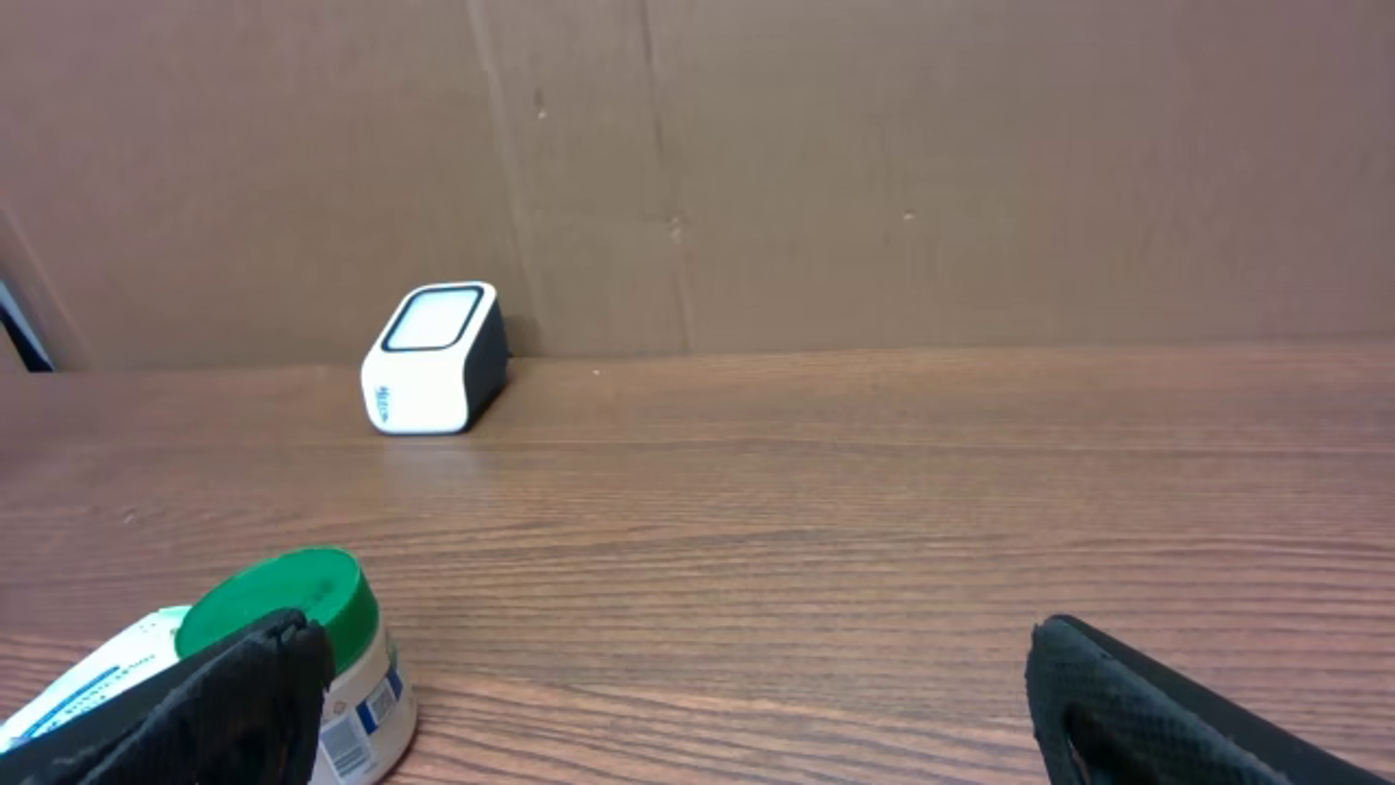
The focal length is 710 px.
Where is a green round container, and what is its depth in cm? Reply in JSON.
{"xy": [312, 578], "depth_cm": 27.7}
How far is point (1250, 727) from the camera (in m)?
0.064
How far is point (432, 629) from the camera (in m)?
0.366
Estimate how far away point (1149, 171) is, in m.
0.513
